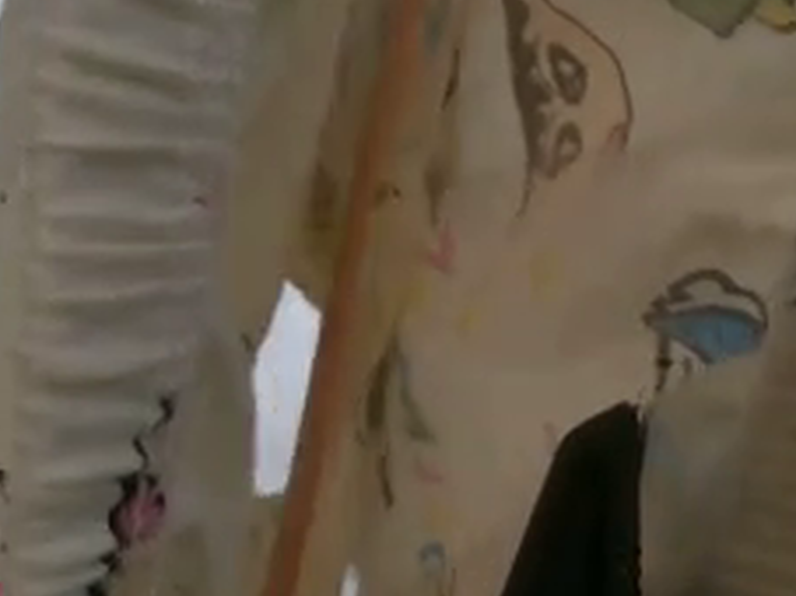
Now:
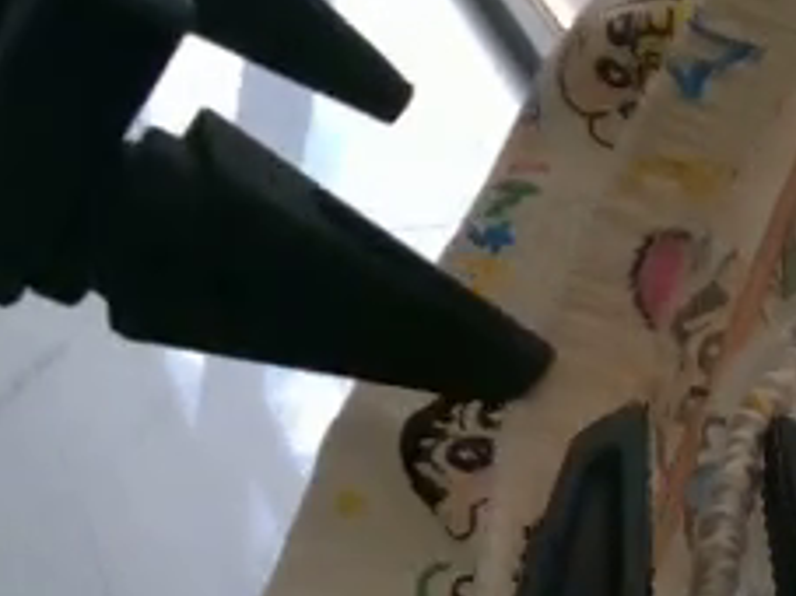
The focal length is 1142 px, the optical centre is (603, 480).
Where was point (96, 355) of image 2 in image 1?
hidden
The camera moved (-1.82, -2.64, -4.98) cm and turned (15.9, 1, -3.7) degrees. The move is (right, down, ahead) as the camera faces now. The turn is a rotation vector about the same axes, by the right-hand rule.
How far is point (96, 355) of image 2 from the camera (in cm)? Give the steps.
Same point in image 1: hidden, so can't triangulate
Estimated depth ≈ 115.9 cm
